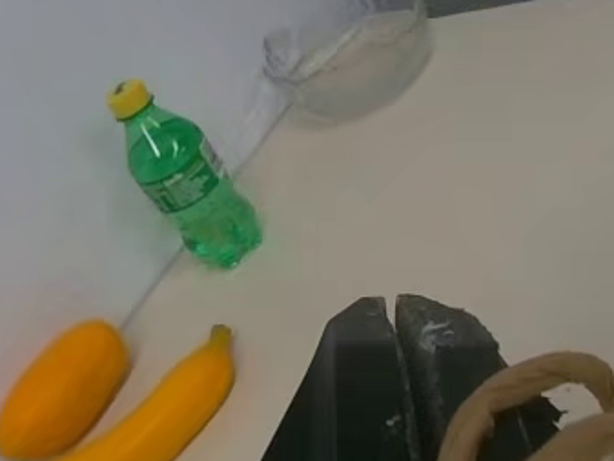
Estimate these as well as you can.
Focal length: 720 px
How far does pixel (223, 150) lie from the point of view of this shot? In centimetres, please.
Around 68.4 cm.

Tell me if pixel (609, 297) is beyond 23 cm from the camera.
yes

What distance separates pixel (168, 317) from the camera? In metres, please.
Somewhere near 0.575 m.

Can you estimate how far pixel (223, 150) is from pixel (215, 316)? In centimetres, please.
Roughly 19.6 cm in a straight line.

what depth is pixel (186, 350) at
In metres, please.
Around 0.532 m.

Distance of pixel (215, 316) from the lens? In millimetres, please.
Its depth is about 547 mm.

